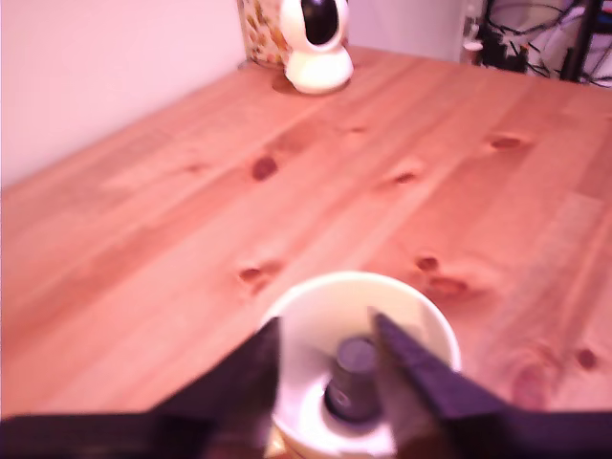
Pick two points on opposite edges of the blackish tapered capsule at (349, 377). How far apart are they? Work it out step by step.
True size ≈ 4.3 cm
Edge pixels: (347, 339), (353, 422)
Size in the image = √((353 − 347)² + (422 − 339)²) = 83 px
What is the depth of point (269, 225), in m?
0.363
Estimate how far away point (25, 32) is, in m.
0.425
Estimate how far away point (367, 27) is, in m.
0.847
